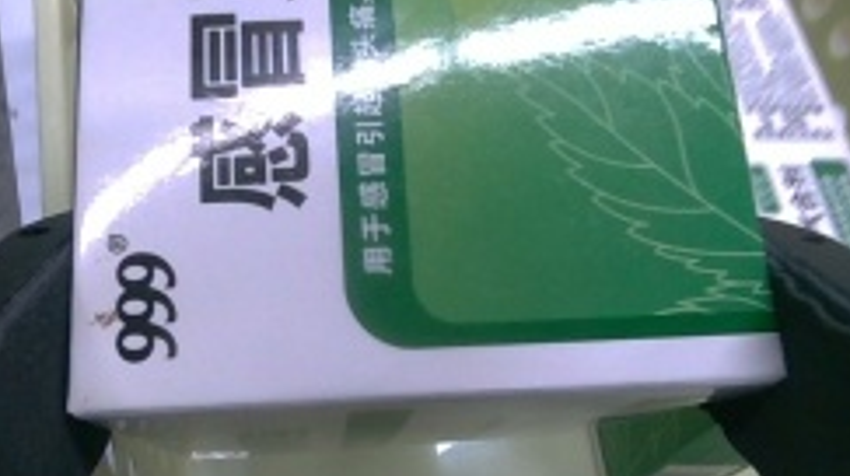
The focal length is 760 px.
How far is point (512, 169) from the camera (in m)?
0.080
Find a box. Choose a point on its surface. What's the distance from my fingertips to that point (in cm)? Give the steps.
Where the fingertips would meet: pixel (394, 293), depth ≈ 10.8 cm
Box: pixel (418, 243), depth ≈ 7.6 cm
Forward = object depth − fingertip depth = 7.6 − 10.8 = -3.2 cm
Right of the fingertips ≈ 0.1 cm
Down from the fingertips ≈ -0.4 cm
Straight-line distance = √(forward² + right² + down²) = √((-3.2)² + 0.1² + (-0.4)²) = 3.2 cm
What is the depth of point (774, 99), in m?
0.155
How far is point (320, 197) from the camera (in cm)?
7.7
